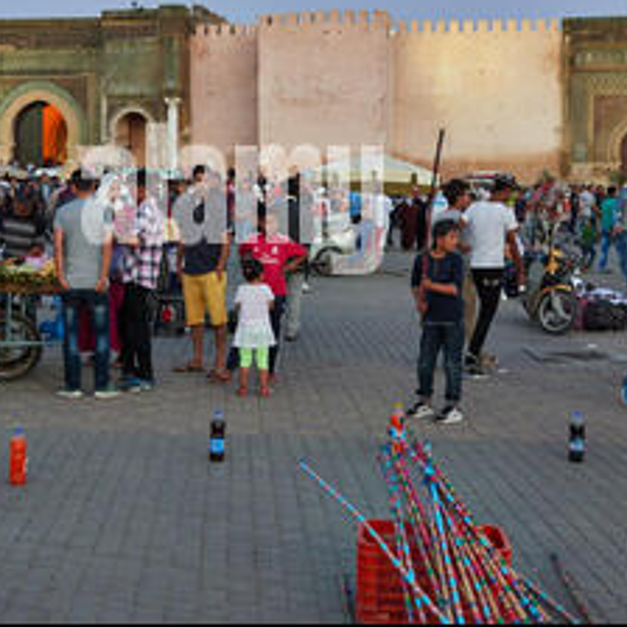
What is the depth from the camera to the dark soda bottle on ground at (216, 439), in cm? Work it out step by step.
Edge pixels: (218, 411), (216, 462)
Real span across the view ≈ 26.8 cm
Span in pixels = √((218 − 216)² + (462 − 411)²) = 51 px
Focal length ≈ 1060 px
Depth = focal length × real span ÷ span in pixels = 1060 × 26.8 ÷ 51 = 557.0 cm
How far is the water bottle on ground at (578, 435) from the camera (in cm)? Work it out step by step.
Edge pixels: (576, 412), (576, 462)
Real span across the view ≈ 26.8 cm
Span in pixels = 462 − 412 = 50 px
Depth = focal length × real span ÷ span in pixels = 1060 × 26.8 ÷ 50 = 568.2 cm
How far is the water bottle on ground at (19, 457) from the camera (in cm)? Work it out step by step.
Edge pixels: (19, 428), (17, 486)
Real span across the view ≈ 27.8 cm
Span in pixels = √((19 − 17)² + (486 − 428)²) = 58 px
Depth = focal length × real span ÷ span in pixels = 1060 × 27.8 ÷ 58 = 508.1 cm
